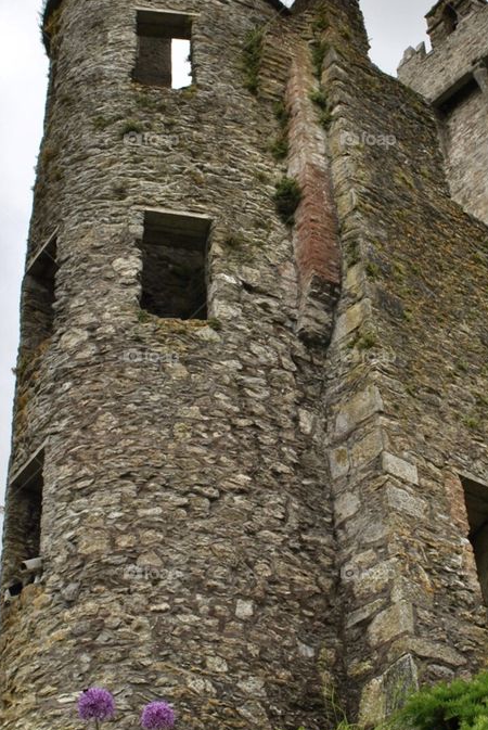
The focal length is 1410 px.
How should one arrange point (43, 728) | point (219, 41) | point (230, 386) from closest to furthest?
point (43, 728) < point (230, 386) < point (219, 41)

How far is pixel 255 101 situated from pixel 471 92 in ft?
66.7

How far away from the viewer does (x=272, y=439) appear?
994 cm

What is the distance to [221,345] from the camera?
403 inches

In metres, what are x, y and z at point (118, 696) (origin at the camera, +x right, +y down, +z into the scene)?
(-0.72, 1.90, 8.22)

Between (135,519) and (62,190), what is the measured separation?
3.44 metres

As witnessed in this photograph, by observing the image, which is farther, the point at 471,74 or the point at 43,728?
the point at 471,74

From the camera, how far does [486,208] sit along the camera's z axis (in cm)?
2914

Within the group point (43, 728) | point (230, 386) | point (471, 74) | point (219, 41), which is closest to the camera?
point (43, 728)

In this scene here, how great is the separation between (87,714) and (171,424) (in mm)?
3385

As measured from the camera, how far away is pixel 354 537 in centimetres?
954

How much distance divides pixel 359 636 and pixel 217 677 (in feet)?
3.55

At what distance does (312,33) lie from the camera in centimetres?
1290

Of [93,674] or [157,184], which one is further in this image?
[157,184]

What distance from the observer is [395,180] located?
1208 cm

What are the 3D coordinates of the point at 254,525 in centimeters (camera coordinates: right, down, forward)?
(7, 106, 939)

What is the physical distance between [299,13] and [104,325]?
14.9ft

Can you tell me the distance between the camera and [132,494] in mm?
9177

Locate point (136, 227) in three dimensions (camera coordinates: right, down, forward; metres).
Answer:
(-0.83, -1.06, 10.78)

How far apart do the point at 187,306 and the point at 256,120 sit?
6.33 feet

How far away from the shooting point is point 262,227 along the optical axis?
11209 mm

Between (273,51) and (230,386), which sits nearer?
(230,386)

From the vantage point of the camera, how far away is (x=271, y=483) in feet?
31.8
